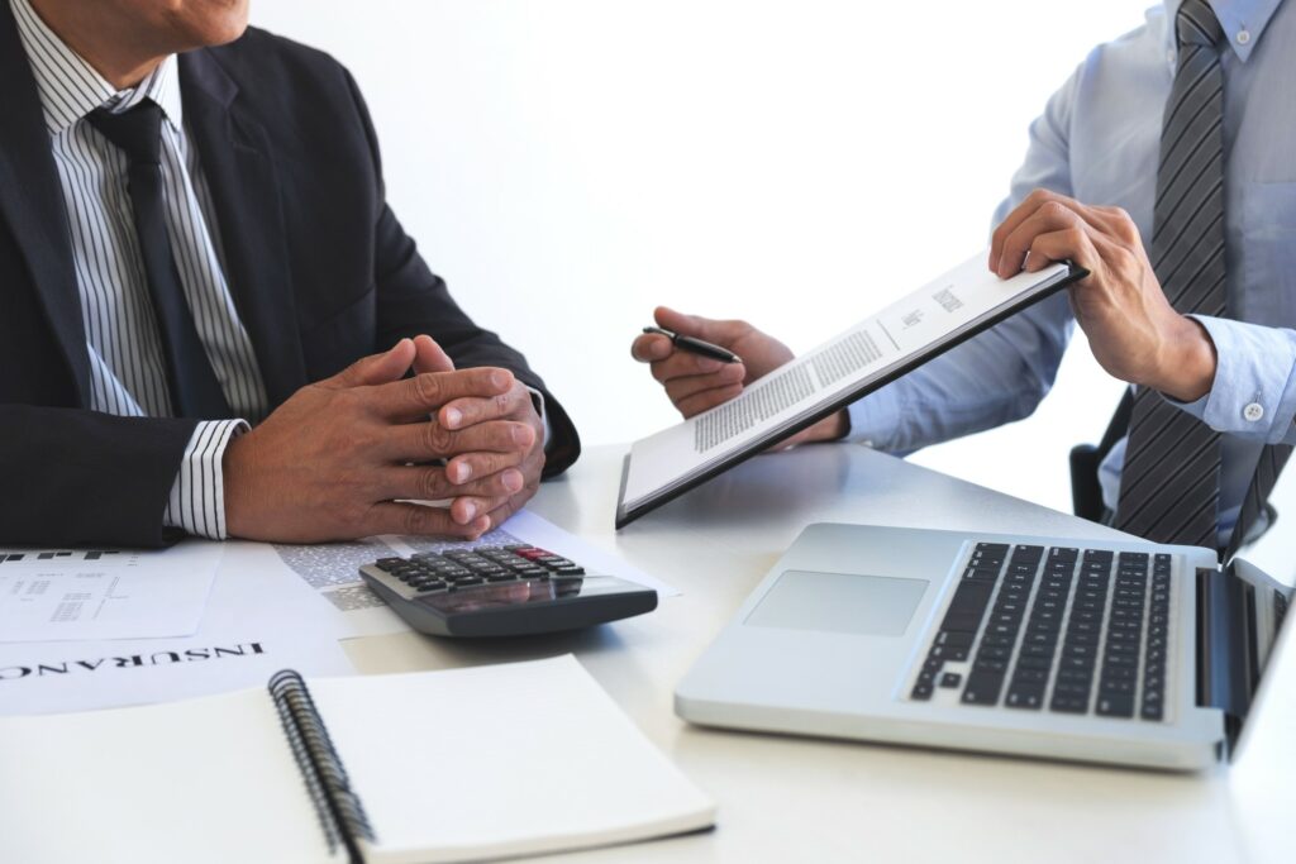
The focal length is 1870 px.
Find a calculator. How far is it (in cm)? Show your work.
Pixel: (500, 591)
Endpoints: (361, 576), (656, 598)
Span in the image = sqrt((656 - 361)^2 + (598 - 576)^2) = 296 px
Real span: about 14.2 cm
Depth = focal length * real span / span in the image = 1870 * 14.2 / 296 = 89.7 cm
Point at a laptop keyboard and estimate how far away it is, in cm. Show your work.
Pixel: (1056, 631)
Endpoints: (933, 639), (1167, 626)
Span in the image = sqrt((1167 - 933)^2 + (639 - 626)^2) = 234 px
Real span: about 10.4 cm
Depth = focal length * real span / span in the image = 1870 * 10.4 / 234 = 83.1 cm
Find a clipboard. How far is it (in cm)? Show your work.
Pixel: (857, 345)
Endpoints: (619, 493), (1071, 265)
Span in the image = sqrt((1071 - 619)^2 + (493 - 265)^2) = 506 px
Real span: about 29.9 cm
Depth = focal length * real span / span in the image = 1870 * 29.9 / 506 = 110.5 cm
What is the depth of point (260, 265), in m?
1.403
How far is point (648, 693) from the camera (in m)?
0.835
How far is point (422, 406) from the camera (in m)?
1.122
